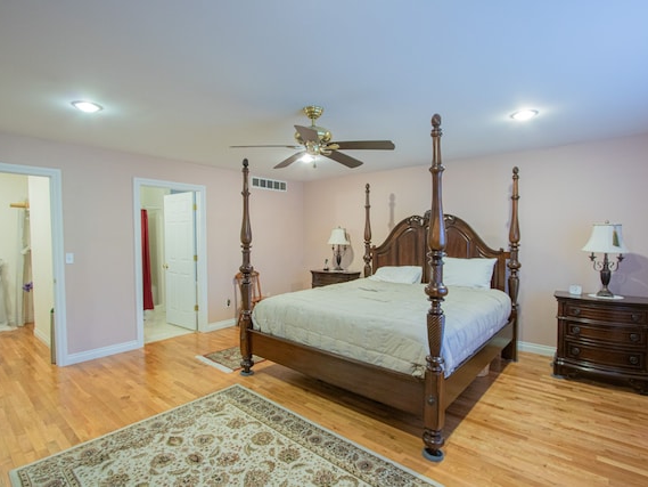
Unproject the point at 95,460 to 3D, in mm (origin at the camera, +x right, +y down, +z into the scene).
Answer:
(-1445, 1366, 2157)

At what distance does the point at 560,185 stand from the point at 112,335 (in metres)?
5.48

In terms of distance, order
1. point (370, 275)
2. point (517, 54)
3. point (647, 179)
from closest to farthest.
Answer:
point (517, 54), point (647, 179), point (370, 275)

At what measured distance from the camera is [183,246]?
16.7ft

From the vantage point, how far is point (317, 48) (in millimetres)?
1829

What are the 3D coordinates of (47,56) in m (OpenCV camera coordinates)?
(-1.52, -1.03, 1.88)

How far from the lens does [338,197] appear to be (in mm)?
5878

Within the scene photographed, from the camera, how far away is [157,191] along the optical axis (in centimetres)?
619

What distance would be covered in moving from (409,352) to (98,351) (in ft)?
11.9

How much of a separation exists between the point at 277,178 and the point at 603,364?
486 cm

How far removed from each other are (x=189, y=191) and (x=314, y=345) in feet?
10.3

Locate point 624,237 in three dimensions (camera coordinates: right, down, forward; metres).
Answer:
(3.08, -0.06, 3.55)

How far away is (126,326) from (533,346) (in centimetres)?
491

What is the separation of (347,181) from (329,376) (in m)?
3.63

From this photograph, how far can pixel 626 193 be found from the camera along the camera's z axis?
11.6ft

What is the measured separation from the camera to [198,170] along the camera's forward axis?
4845 millimetres

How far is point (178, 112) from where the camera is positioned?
2758 millimetres

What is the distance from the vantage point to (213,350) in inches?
165

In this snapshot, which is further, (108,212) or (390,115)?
(108,212)

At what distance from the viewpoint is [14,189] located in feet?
17.6

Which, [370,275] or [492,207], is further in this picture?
[370,275]

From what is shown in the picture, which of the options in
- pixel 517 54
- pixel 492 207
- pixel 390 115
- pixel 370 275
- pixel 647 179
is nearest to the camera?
pixel 517 54

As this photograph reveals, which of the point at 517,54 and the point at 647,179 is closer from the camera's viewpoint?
the point at 517,54
